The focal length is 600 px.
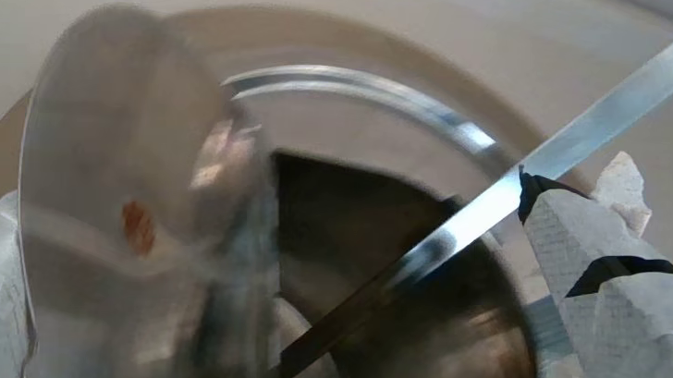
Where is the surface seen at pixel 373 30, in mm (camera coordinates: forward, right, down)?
(297, 17, -76)

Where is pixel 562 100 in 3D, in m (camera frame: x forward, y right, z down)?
(0.347, 0.120, -0.047)

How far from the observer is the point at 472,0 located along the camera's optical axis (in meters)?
0.34

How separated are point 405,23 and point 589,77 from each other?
12.3 centimetres

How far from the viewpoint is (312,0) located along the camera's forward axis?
11.34 inches

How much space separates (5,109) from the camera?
0.645 ft

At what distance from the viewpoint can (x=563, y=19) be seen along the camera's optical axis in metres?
0.36

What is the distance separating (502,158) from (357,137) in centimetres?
7.5

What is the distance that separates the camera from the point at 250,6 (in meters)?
0.27

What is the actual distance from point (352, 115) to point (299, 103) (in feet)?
0.09

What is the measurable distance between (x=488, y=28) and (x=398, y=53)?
0.07m

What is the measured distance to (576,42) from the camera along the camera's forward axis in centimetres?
37.0

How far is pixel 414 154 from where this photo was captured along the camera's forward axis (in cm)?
27.5

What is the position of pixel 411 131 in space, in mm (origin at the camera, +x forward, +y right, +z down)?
(278, 33, -25)

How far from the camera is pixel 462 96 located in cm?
30.1

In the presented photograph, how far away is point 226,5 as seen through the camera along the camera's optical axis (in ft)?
0.86
